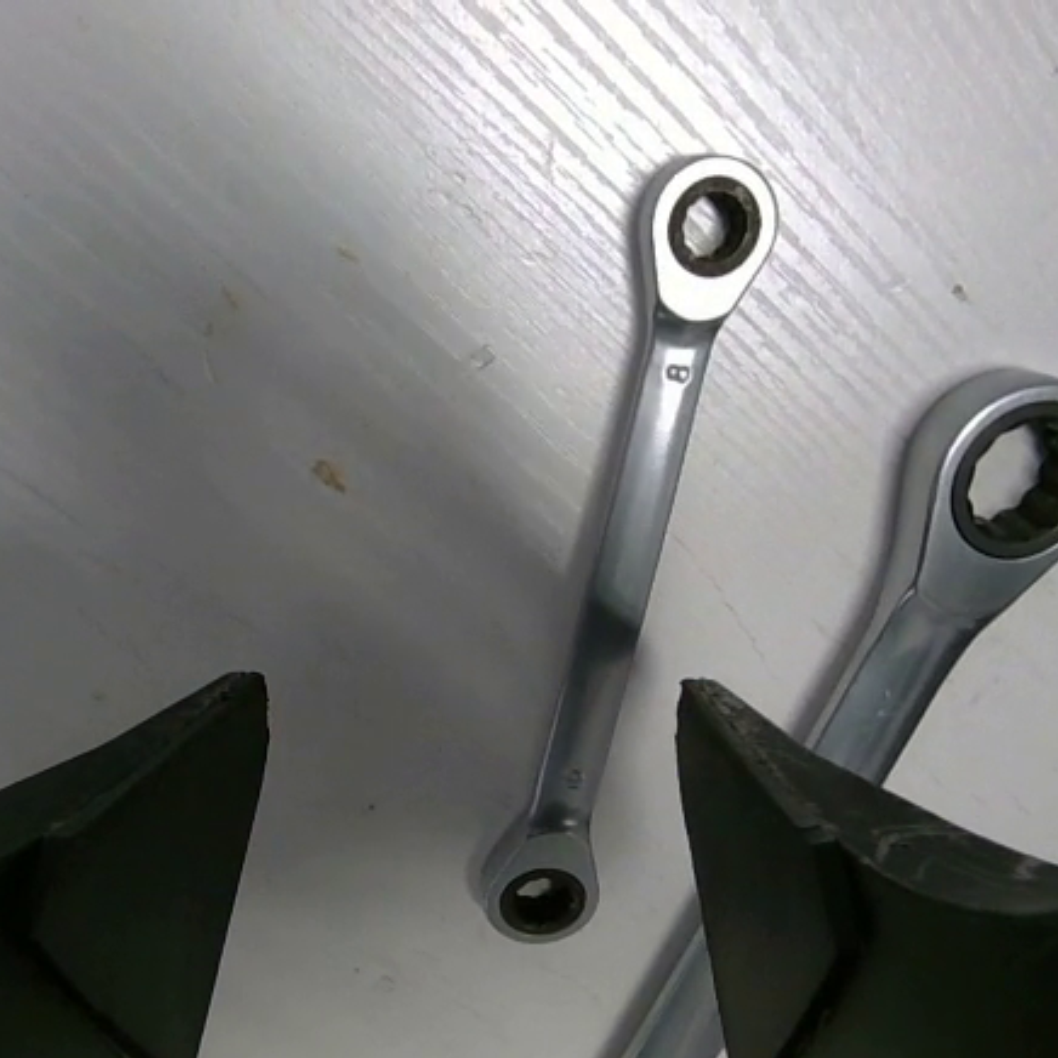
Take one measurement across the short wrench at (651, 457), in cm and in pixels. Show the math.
Real size ≈ 13.8 cm
Opposite edges: (536, 940), (723, 157)
Apparent size = √((723 − 536)² + (940 − 157)²) = 805 px
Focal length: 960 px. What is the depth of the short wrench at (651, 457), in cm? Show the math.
Depth = focal length × real size ÷ apparent size = 960 × 13.8 ÷ 805 = 16.5 cm
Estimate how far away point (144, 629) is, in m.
0.154
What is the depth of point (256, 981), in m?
0.185
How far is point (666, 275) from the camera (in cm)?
13.5
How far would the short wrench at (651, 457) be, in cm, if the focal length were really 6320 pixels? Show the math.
Depth = focal length × real size ÷ apparent size = 6320 × 13.8 ÷ 805 = 108.3 cm
